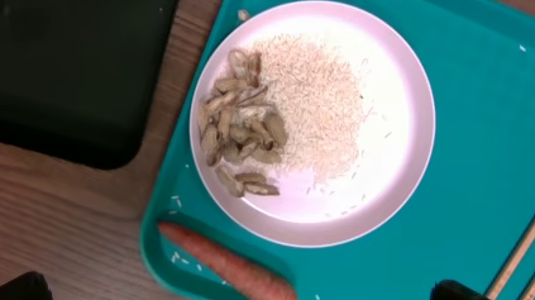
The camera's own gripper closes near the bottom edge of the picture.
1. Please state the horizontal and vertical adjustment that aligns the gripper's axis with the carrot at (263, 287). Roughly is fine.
2cm right / 16cm down.
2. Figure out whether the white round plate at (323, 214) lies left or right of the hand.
Right.
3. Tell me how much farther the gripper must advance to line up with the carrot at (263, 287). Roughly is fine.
17cm.
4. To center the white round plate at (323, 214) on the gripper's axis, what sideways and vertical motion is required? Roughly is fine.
7cm right / 12cm down.
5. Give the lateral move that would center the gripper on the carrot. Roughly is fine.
2cm right.
